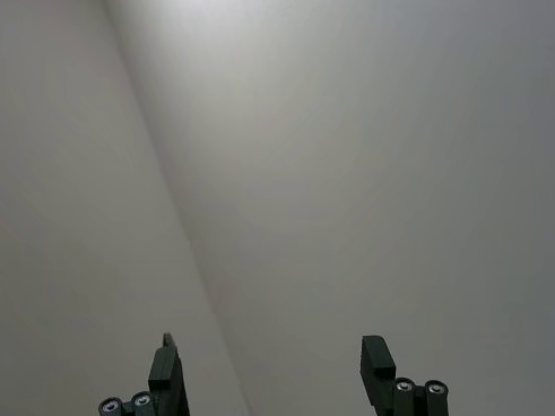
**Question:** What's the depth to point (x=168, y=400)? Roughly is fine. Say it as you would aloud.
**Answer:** Fourteen centimetres.

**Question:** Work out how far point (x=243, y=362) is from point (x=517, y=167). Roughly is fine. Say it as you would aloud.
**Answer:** Sixty-seven centimetres.

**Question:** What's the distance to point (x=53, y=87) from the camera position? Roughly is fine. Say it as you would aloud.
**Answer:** Eighty-seven centimetres.

